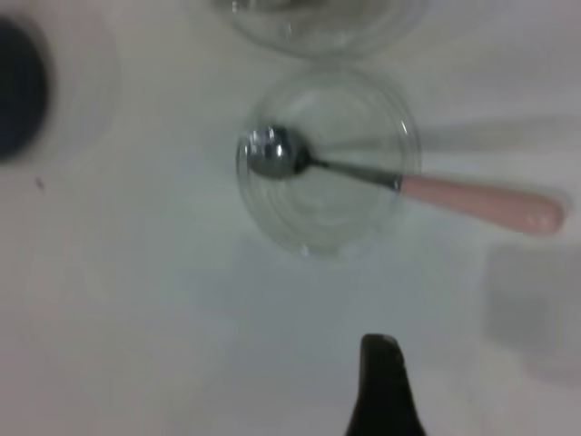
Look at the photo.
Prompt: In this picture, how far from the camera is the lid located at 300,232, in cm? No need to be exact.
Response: 28 centimeters.

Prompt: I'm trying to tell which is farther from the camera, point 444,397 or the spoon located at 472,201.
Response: Point 444,397.

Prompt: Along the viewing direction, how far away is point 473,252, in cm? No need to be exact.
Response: 24 centimeters.

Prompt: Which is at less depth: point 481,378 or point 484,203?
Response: Point 484,203.

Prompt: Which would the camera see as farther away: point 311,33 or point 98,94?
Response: Point 98,94.

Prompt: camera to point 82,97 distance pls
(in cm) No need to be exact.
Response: 33 centimeters.

